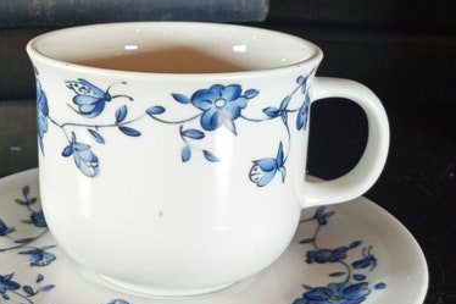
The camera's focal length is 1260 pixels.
farthest of the surface at column 228, row 54 and the ceramic cup near column 183, row 149: The surface at column 228, row 54.
camera range to the surface at column 182, row 100: 38 centimeters.
the surface at column 40, row 267 camera depth: 42 centimeters.
